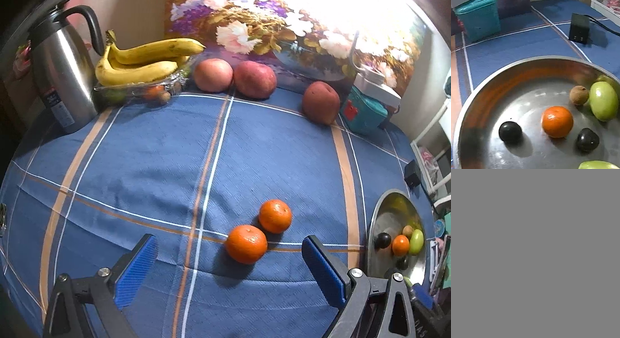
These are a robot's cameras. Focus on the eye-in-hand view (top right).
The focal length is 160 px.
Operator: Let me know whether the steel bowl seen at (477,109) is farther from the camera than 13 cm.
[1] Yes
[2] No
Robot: [1]
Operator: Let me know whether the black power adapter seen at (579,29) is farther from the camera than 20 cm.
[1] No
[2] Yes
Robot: [2]
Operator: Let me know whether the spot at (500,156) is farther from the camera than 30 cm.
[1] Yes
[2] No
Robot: [2]
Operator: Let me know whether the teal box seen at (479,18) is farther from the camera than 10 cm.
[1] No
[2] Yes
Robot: [2]
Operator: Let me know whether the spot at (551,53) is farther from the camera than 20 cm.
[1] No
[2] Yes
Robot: [2]
